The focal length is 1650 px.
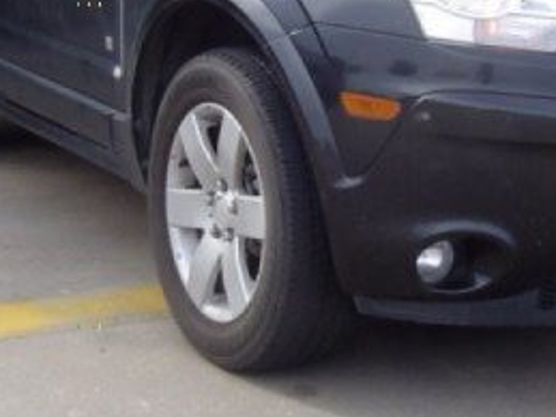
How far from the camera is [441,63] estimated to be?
11.8 ft

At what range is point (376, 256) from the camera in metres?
3.72

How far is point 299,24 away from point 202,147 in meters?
0.51

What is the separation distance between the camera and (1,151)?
6.75 meters

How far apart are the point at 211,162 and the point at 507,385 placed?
938mm

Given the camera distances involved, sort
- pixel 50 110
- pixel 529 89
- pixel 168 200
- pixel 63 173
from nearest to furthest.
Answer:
pixel 529 89 → pixel 168 200 → pixel 50 110 → pixel 63 173

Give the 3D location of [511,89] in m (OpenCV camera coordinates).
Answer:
(0.51, -0.26, 3.56)

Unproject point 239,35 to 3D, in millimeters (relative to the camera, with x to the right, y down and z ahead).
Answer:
(-99, -441, 4192)

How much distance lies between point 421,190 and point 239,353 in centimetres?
73

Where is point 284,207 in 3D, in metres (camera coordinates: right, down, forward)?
(0.02, 0.00, 3.86)

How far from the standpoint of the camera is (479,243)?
3701mm

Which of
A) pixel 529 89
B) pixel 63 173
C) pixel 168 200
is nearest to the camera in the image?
pixel 529 89

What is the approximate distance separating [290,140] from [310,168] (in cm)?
8

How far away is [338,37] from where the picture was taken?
373cm

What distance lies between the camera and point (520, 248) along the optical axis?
363 cm

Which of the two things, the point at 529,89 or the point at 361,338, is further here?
the point at 361,338

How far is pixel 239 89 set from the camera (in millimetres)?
3974

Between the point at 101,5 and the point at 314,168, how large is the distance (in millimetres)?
1178

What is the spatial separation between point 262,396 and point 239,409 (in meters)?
0.10

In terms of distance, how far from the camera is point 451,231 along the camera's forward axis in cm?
364

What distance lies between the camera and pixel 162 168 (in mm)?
4349

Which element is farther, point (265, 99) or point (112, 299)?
point (112, 299)

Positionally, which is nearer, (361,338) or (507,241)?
(507,241)
